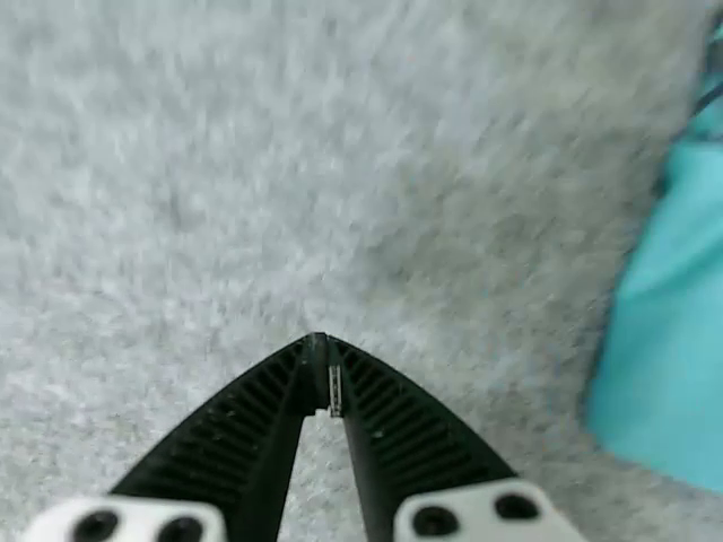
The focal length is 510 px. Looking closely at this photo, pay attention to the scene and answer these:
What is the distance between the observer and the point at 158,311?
15.1 cm

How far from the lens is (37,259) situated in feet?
0.481

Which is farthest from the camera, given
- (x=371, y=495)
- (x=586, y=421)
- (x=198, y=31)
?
(x=586, y=421)

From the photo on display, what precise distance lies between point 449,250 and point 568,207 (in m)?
0.037

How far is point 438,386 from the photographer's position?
6.32 inches

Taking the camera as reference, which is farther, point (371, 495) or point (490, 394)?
point (490, 394)

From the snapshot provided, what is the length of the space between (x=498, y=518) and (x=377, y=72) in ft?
0.365

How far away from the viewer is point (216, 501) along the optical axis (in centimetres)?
8.0

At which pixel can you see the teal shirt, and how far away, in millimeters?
(667, 328), 145 millimeters

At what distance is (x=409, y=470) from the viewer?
0.086 metres

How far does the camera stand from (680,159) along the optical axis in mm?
143

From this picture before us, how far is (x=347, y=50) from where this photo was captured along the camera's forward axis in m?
0.138

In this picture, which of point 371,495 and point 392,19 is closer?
point 371,495

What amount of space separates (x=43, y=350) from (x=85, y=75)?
0.080 meters

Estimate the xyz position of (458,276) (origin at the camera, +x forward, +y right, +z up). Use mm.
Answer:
(153, 32, -3)

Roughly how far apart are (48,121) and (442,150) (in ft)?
0.353

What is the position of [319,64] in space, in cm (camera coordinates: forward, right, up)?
(13.9, -0.8, 5.4)

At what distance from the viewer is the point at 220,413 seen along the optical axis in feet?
0.324
